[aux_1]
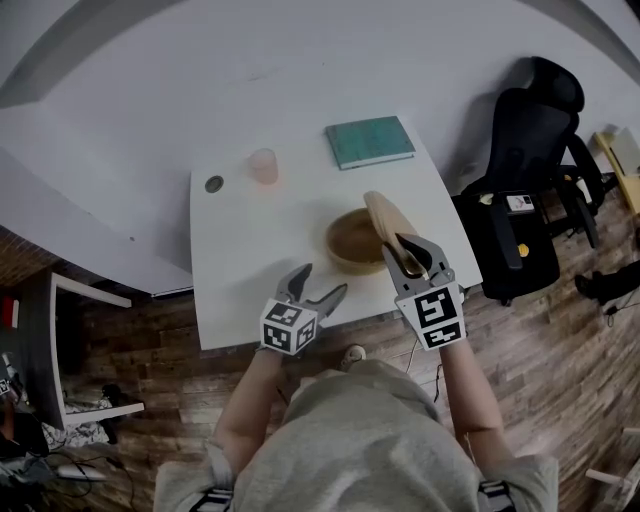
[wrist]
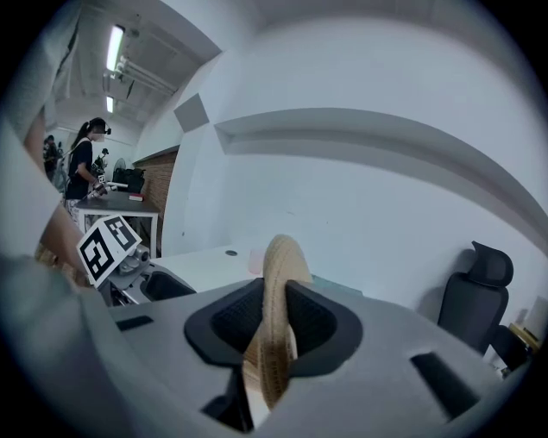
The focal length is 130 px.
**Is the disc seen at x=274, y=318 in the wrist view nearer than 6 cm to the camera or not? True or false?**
false

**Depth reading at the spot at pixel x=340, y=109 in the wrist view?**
38.4 cm

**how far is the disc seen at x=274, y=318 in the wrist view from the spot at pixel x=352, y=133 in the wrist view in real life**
74.9 cm

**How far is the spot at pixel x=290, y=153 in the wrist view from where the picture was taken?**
64.3 cm

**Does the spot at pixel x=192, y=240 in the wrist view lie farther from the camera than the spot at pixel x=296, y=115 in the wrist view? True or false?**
true

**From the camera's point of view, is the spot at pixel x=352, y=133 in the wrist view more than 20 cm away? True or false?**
true

